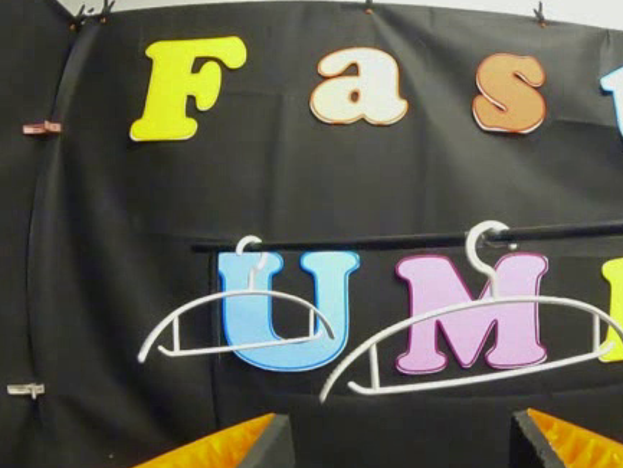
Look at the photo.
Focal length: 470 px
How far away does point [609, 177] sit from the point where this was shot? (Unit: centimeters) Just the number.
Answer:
102
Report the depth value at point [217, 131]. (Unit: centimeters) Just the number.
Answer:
111
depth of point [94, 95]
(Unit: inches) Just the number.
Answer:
45
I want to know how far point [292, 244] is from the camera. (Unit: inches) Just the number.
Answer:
26
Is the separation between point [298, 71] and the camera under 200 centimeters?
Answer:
yes
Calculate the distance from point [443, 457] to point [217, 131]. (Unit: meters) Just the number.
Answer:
1.03
